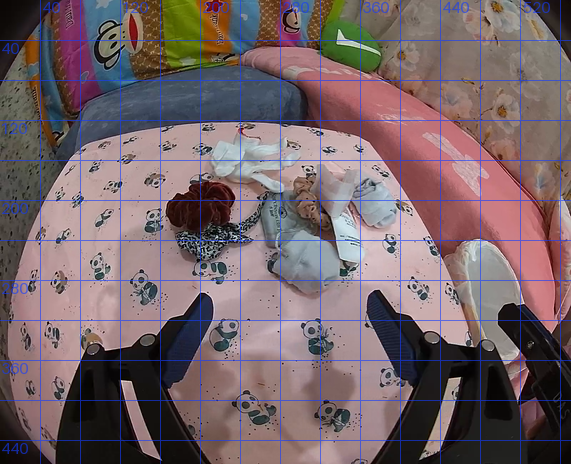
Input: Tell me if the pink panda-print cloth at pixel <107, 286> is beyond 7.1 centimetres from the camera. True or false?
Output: True.
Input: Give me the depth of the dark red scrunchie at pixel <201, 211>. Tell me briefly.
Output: 19.5 centimetres or so.
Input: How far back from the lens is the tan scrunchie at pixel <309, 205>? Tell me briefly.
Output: It's roughly 22.8 centimetres from the lens.
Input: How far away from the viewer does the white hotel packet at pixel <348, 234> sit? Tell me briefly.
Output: Looks like 22.1 centimetres.
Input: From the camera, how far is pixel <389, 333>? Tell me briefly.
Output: The camera is 8.5 centimetres from pixel <389, 333>.
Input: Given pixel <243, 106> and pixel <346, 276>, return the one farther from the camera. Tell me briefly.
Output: It's pixel <243, 106>.
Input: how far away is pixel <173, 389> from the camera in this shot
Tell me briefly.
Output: I'd say 13.3 centimetres.
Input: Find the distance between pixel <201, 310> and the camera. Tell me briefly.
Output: That's 10.0 centimetres.
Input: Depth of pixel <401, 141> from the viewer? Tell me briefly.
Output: That's 43.0 centimetres.
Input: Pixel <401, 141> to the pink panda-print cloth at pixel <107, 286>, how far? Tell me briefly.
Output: approx 58.6 centimetres
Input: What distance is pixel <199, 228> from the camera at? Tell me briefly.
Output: Close to 19.5 centimetres.
